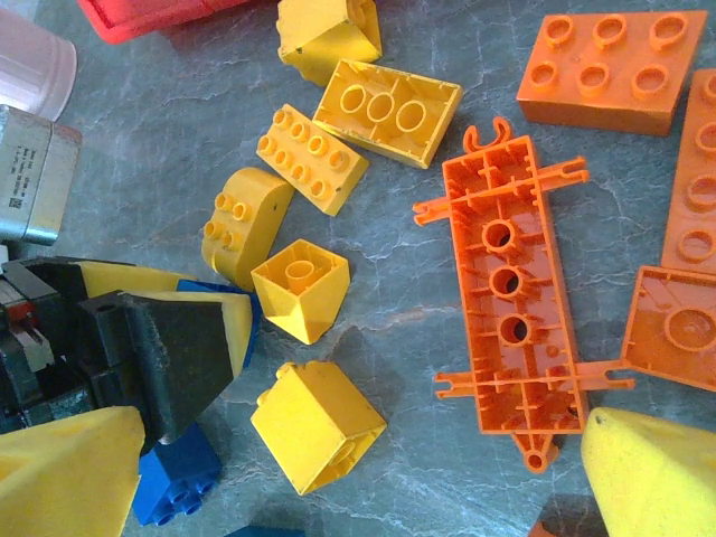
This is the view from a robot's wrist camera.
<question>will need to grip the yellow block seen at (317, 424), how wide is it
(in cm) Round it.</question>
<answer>I'd put it at 4 cm.</answer>
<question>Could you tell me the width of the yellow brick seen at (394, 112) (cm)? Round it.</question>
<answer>The yellow brick seen at (394, 112): about 3 cm.</answer>
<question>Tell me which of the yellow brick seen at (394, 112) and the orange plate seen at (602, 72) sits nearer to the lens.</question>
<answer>The orange plate is nearer the lens.</answer>
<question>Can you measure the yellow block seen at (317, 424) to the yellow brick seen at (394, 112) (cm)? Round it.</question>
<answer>About 13 cm, straight-line.</answer>
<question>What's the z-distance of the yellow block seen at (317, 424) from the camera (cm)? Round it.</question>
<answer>Somewhere near 16 cm.</answer>
